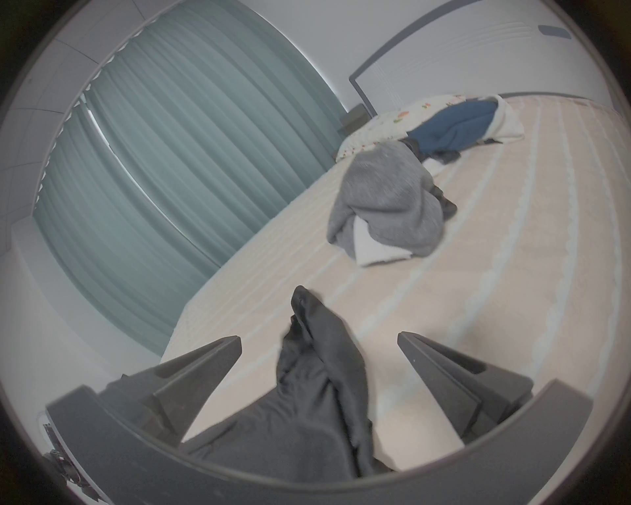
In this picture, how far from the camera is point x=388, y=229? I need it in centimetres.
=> 19 cm
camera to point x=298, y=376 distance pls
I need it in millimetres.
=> 168 mm
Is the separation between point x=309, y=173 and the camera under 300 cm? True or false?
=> true
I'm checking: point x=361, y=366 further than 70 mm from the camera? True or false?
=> true
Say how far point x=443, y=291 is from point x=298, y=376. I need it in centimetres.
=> 18 cm
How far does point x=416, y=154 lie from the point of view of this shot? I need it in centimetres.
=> 27 cm
